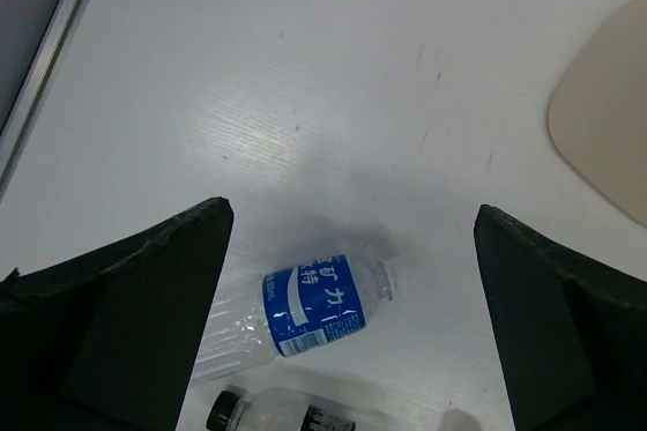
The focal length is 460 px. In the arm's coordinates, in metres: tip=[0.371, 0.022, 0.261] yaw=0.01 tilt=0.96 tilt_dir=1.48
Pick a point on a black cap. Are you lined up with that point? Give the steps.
Black cap: pixel (227, 400)
Spot straight below the gripper: (321, 196)
Error right in the picture ≈ -0.075 m
Error up in the picture ≈ -0.165 m
Picture right, in the arm's axes = (cos(yaw), sin(yaw)) = (cos(0.01), sin(0.01)) = (1.000, 0.010)
Picture up, in the arm's axes = (-sin(yaw), cos(yaw)) = (-0.010, 1.000)
Move = error right * picture right + error up * picture up = -0.075 * (1.000, 0.010) + (-0.165) * (-0.010, 1.000) = (-0.073, -0.166) m
Target = tip + move = (0.371, 0.022) + (-0.073, -0.166) = (0.298, -0.144) m
Distance to move = sqrt((-0.073)^2 + (-0.166)^2) = 0.181 m
Lined up (within 0.02 m)? 0.181 >= 0.02, so no
